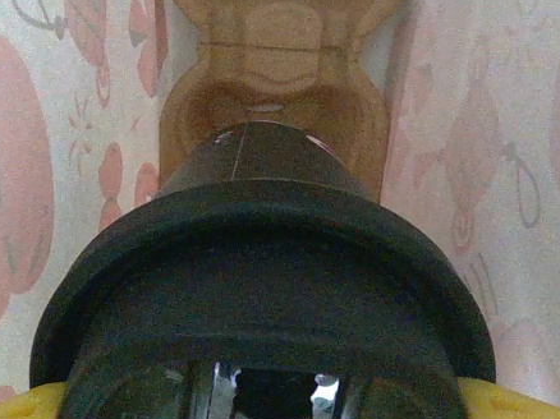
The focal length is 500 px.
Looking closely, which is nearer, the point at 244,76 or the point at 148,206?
the point at 148,206

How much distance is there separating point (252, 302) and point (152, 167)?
0.438 ft

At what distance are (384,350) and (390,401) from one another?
0.043ft

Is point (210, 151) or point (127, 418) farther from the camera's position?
point (210, 151)

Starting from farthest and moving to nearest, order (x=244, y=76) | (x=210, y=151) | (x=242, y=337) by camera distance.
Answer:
(x=244, y=76) → (x=210, y=151) → (x=242, y=337)

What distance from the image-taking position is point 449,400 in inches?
2.77

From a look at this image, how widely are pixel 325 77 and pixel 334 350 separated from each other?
13.6 cm

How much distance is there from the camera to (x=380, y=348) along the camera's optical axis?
0.07 metres

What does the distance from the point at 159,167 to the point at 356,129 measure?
0.254 ft

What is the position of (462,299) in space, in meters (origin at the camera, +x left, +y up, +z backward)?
(-0.030, -0.015, -0.083)

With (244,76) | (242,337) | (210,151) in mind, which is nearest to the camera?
(242,337)

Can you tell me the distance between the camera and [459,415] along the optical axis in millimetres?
72

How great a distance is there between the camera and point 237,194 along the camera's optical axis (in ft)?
0.25

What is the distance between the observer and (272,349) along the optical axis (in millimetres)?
63

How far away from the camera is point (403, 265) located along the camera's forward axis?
3.17 inches

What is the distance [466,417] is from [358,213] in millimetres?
34

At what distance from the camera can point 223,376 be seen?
0.07 meters

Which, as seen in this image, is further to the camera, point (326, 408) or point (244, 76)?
point (244, 76)

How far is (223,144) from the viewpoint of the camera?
131 mm

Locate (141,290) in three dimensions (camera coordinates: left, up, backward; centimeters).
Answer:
(2.1, -1.2, -7.3)

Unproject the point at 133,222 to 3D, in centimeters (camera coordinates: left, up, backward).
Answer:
(2.3, -0.2, -7.6)

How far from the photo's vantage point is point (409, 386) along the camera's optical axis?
0.223ft

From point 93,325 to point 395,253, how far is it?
1.89 inches
